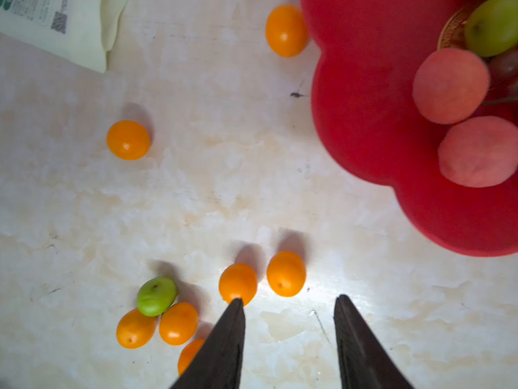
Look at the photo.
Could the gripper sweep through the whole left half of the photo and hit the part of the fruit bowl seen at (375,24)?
No.
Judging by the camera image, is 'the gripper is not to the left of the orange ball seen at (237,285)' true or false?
True.
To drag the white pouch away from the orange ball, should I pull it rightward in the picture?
No.
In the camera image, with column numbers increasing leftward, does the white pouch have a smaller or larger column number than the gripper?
Larger.
